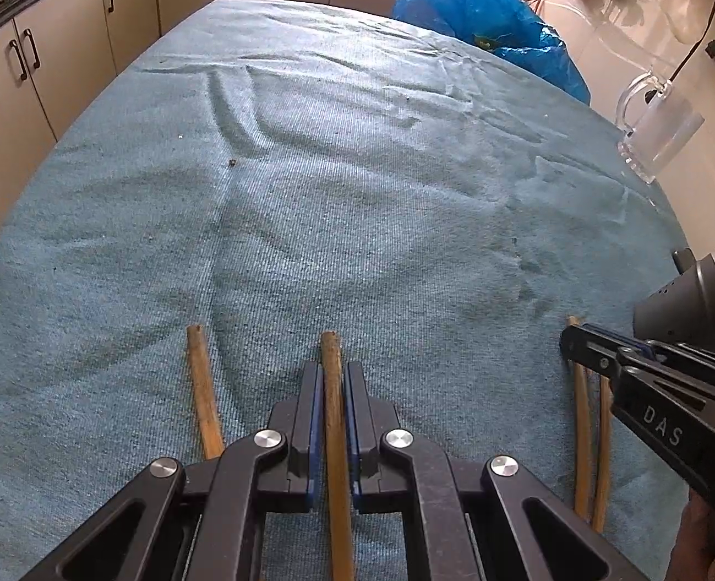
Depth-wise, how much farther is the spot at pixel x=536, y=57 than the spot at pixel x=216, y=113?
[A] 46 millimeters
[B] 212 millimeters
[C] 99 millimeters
[B]
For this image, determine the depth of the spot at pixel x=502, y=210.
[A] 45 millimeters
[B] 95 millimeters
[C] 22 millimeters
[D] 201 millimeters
[D]
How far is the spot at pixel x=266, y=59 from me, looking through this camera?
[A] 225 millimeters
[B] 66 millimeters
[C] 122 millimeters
[A]
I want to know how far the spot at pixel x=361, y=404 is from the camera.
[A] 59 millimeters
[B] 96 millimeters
[B]
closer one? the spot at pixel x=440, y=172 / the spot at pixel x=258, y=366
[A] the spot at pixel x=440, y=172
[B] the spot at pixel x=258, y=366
[B]
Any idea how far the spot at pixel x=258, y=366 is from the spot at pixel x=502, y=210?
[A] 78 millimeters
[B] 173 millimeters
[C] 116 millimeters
[B]
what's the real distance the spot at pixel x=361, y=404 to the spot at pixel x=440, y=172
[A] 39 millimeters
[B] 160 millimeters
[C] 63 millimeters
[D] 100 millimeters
[B]
